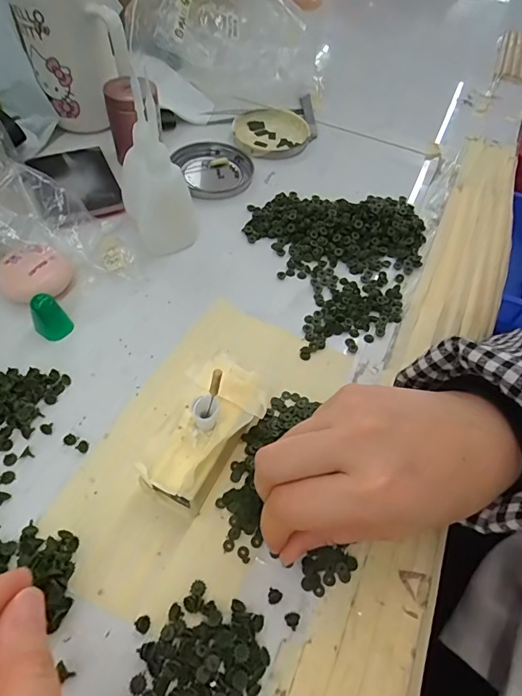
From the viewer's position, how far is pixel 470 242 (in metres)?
0.371

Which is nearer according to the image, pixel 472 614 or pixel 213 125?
pixel 472 614

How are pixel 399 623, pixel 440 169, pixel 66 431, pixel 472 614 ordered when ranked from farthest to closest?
pixel 440 169
pixel 472 614
pixel 66 431
pixel 399 623

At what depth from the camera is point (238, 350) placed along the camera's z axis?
0.967 feet

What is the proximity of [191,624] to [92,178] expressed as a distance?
0.355m

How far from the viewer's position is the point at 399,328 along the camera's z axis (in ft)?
1.045

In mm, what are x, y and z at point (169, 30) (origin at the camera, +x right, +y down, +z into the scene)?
(-96, -332, 452)

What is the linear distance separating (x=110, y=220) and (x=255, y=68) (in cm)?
29.0

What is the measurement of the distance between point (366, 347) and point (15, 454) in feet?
0.760

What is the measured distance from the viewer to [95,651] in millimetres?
196

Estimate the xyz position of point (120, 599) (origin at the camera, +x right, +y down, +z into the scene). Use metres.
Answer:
(-0.068, 0.121, 0.208)

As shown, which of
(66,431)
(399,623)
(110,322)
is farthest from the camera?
(110,322)

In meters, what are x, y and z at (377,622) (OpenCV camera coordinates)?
(0.057, 0.134, 0.211)

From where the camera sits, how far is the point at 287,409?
10.72 inches

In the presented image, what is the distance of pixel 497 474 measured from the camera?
0.202m

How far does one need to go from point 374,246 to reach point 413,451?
22.3 centimetres

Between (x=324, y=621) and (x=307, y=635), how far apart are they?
0.033ft

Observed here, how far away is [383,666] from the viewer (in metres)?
0.201

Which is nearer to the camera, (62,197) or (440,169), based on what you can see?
(62,197)

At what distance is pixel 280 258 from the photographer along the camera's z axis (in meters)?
0.353

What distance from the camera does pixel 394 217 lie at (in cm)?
36.8

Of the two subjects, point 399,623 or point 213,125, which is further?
point 213,125

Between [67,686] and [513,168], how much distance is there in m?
0.567
